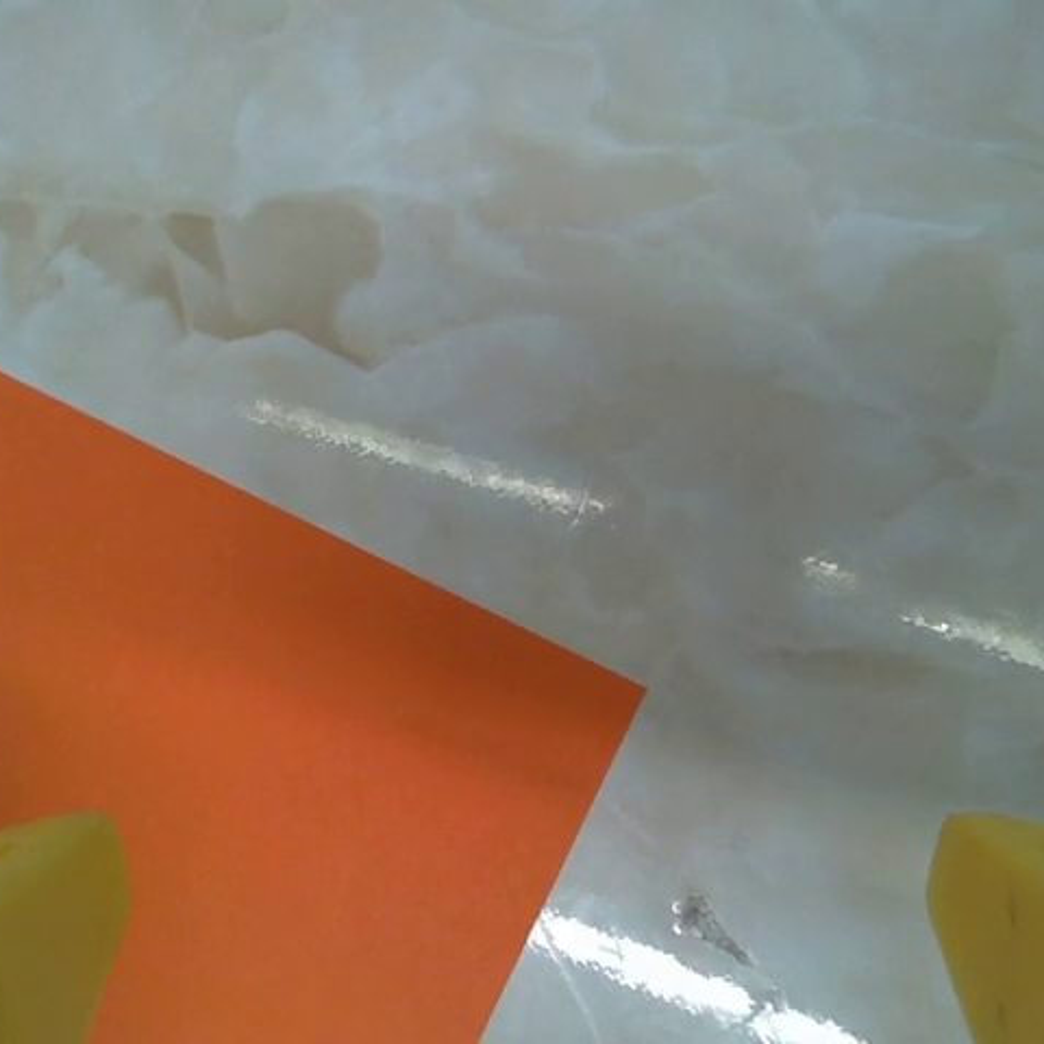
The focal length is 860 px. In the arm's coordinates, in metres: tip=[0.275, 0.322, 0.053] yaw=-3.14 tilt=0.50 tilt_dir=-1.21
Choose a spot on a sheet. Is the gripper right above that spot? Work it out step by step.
Sheet: at (157, 718)
Where the gripper would land: (580, 754)
Offset right in the image ≈ -0.075 m
Offset up in the image ≈ 0.003 m
Image right, in the arm's axes = (cos(yaw), sin(yaw)) = (cos(-3.14), sin(-3.14)) = (-1.000, -0.002)
Image up, in the arm's axes = (-sin(yaw), cos(yaw)) = (0.002, -1.000)
Move = offset right × image right + offset up × image up = -0.075 × (-1.000, -0.002) + 0.003 × (0.002, -1.000) = (0.075, -0.003) m
New position = tip + move = (0.275, 0.322) + (0.075, -0.003) = (0.350, 0.319) m
Distance to move = √(0.075² + (-0.003)²) = 0.075 m
Lined up (within 0.02 m)? 0.075 ≥ 0.02, so no
